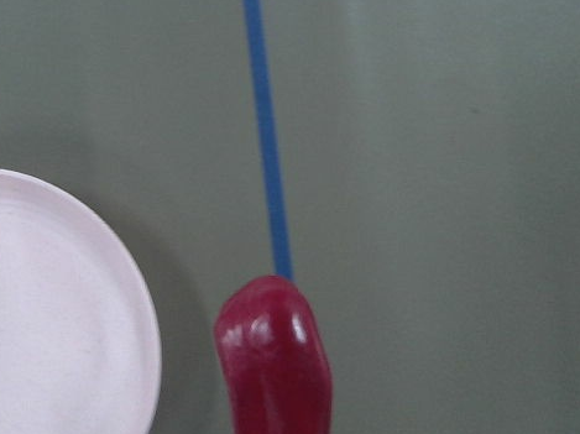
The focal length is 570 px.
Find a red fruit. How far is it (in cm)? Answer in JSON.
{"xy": [276, 367], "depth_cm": 13.7}
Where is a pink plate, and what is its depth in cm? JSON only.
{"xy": [0, 330], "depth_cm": 32.7}
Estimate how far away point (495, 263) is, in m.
0.323
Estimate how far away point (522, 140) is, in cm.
32.6
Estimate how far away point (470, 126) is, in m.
0.328
